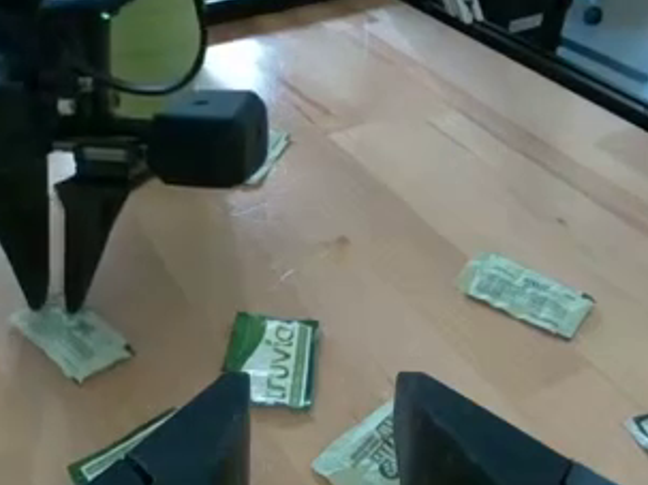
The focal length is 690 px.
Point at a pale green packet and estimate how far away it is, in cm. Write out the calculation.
Position in the image: (497, 280)
Opposite edges: (466, 267), (583, 320)
Size in the image = sqrt((583 - 466)^2 + (320 - 267)^2) = 128 px
Real size ≈ 6.0 cm
Depth = focal length * real size / size in the image = 690 * 6.0 / 128 = 32.3 cm
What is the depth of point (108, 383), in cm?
30.5
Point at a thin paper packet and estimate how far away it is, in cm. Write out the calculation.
Position in the image: (78, 340)
Opposite edges: (51, 357), (93, 312)
Size in the image = sqrt((93 - 51)^2 + (357 - 312)^2) = 62 px
Real size ≈ 3.0 cm
Depth = focal length * real size / size in the image = 690 * 3.0 / 62 = 33.4 cm
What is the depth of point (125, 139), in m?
0.300
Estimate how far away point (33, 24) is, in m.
0.260
